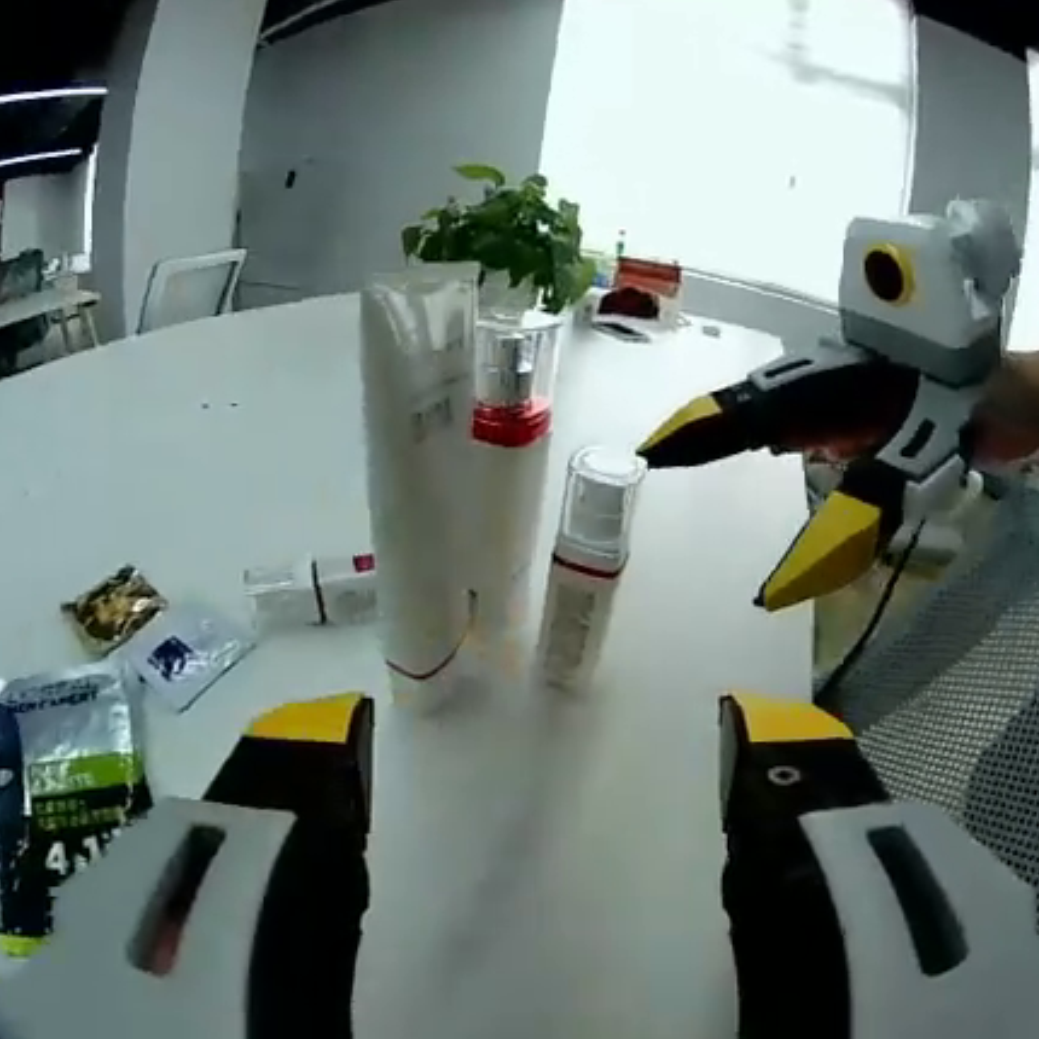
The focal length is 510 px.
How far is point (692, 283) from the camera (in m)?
2.21
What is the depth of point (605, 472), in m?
0.19
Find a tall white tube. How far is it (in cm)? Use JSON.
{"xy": [419, 312], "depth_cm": 14.1}
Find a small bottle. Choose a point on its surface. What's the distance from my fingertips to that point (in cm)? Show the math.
Where the fingertips would meet: at (536, 667), depth: about 12.4 cm
Small bottle: at (600, 477), depth: about 18.7 cm
Forward = object depth - fingertip depth = 18.7 - 12.4 = 6.3 cm
Right of the fingertips: about 2.2 cm
Down from the fingertips: about -4.8 cm
Straight-line distance = sqrt(forward^2 + right^2 + down^2) = sqrt(6.3^2 + 2.2^2 + (-4.8)^2) = 8.2 cm
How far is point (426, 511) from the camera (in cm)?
16.6
